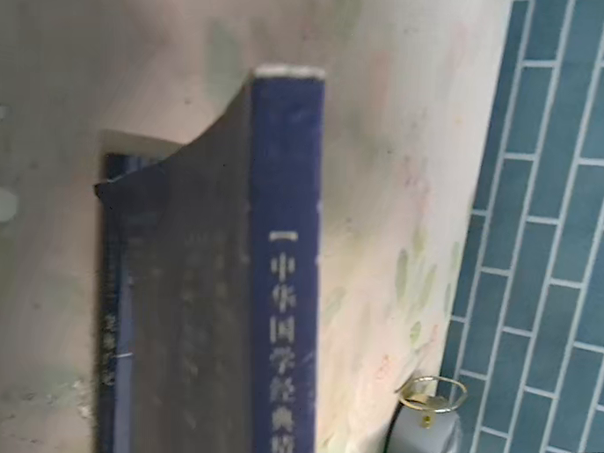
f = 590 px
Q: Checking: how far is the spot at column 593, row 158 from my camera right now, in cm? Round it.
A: 72 cm.
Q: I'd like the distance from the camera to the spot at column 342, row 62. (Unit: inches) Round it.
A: 15 in.
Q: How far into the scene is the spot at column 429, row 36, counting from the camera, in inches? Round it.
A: 20 in.
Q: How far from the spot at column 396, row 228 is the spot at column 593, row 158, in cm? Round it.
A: 34 cm.
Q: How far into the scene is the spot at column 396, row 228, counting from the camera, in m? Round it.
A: 0.50 m.
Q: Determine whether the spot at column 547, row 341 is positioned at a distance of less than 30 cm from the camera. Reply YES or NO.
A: NO.
